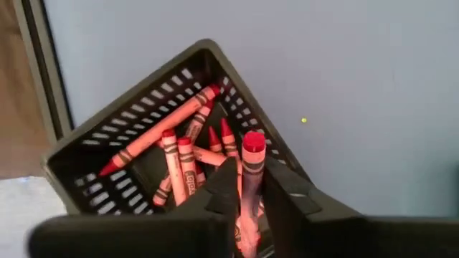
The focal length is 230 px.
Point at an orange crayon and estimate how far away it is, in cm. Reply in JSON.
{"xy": [185, 146], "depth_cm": 14.6}
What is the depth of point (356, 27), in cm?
16.4
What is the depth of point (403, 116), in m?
0.166
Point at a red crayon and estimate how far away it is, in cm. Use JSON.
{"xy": [196, 124], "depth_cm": 15.3}
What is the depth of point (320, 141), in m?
0.170
